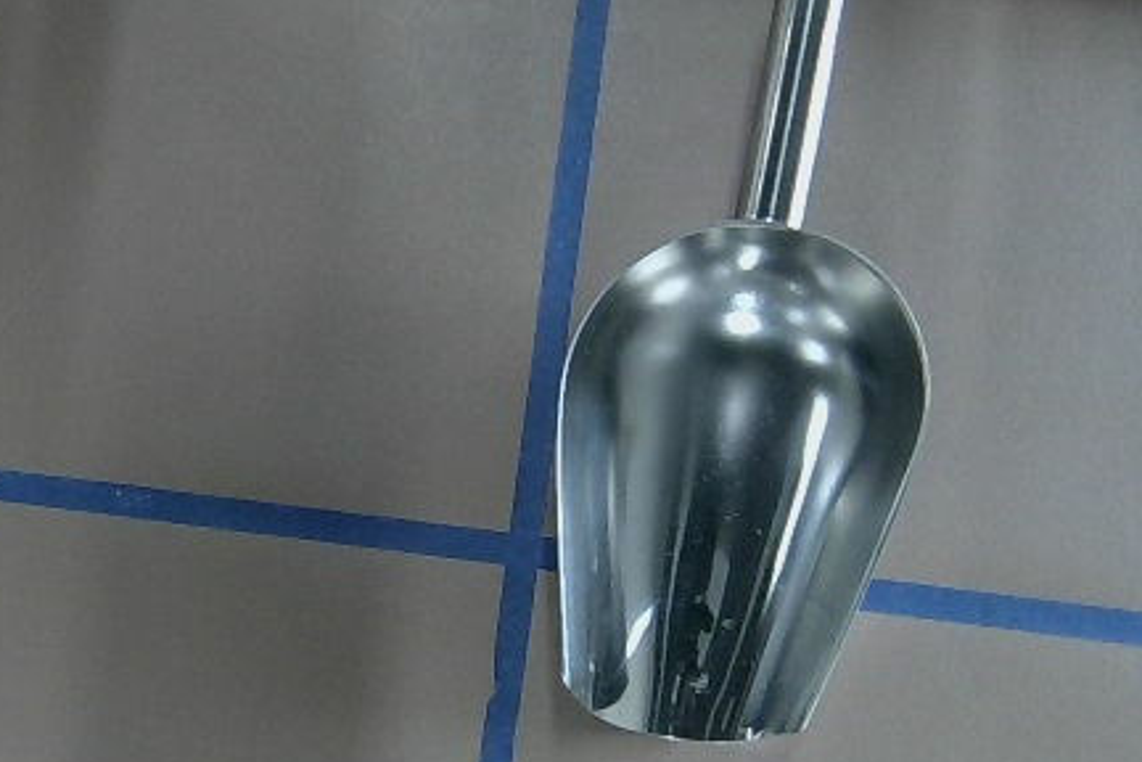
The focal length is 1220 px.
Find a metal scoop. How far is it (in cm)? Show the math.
Location: (741, 408)
Edge pixels: (632, 266), (923, 354)
Apparent size = sqrt((923 - 632)^2 + (354 - 266)^2) = 304 px
Real size ≈ 8.0 cm
Distance from the camera = focal length * real size / apparent size = 1220 * 8.0 / 304 = 32.1 cm
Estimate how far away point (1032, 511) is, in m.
0.36
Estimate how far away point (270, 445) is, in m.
0.38
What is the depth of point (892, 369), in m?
0.33
